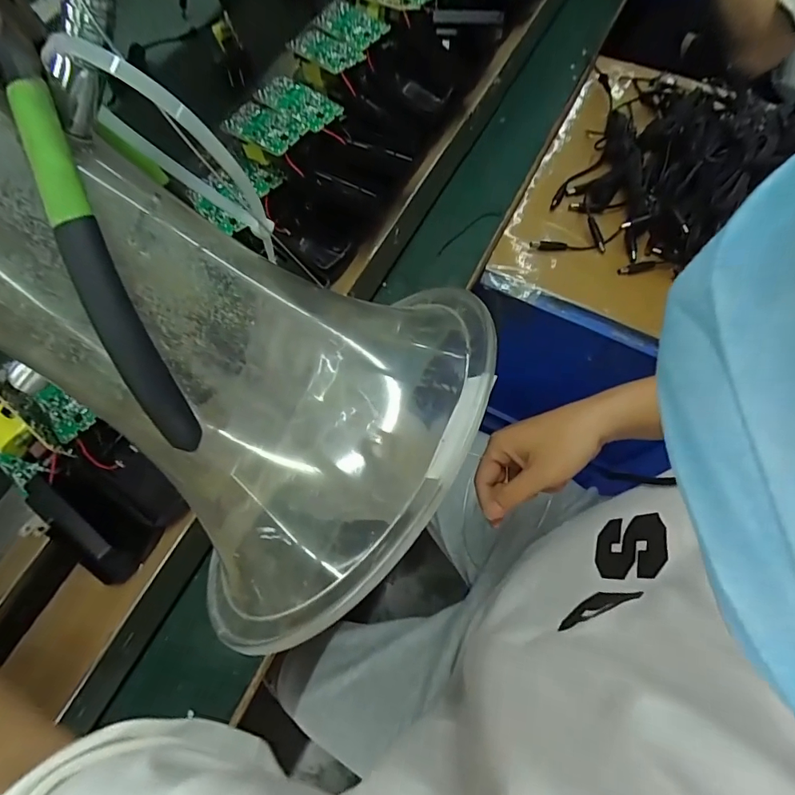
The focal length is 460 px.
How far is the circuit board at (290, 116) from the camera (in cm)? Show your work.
Opposite edges: (223, 126), (343, 108)
Actual span ≈ 9.5 cm
Apparent span = sqrt((343 - 223)^2 + (126 - 108)^2) = 121 px
Depth = focal length * actual span / apparent span = 460 * 9.5 / 121 = 36.1 cm
